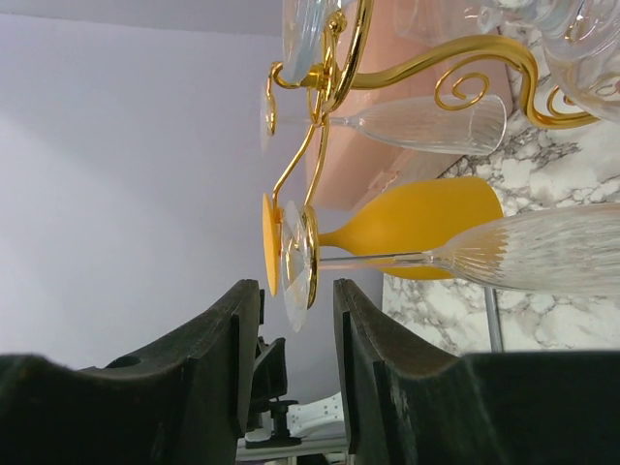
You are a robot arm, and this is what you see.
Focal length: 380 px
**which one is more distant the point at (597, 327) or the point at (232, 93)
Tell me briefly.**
The point at (232, 93), by depth.

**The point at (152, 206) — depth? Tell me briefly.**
Roughly 35.2 inches.

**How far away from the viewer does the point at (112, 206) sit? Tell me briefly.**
It's 34.6 inches away.

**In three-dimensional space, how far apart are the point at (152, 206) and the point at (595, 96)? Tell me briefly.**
Somewhere around 35.2 inches.

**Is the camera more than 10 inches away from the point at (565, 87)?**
no

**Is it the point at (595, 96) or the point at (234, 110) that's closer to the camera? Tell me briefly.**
The point at (595, 96) is closer.

